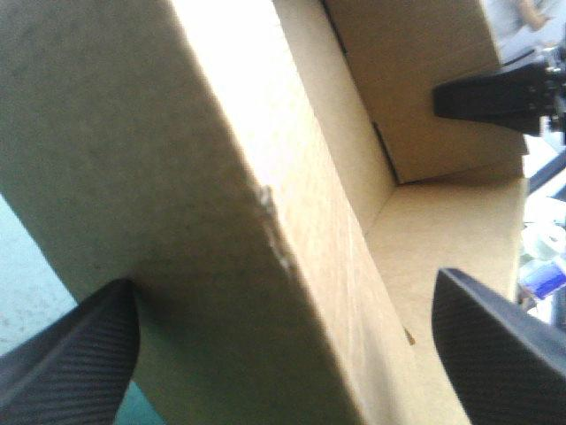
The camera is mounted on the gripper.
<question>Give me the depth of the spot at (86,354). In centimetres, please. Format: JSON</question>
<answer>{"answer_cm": 9.1}</answer>
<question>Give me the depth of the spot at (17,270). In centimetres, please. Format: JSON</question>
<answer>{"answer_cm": 34.7}</answer>
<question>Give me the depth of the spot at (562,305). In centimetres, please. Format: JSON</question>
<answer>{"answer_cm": 91.6}</answer>
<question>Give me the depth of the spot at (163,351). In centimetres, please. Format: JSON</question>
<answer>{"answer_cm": 13.2}</answer>
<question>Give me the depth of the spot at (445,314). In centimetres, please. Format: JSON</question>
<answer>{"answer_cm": 11.1}</answer>
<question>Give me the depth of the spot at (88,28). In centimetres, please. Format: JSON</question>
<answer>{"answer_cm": 8.6}</answer>
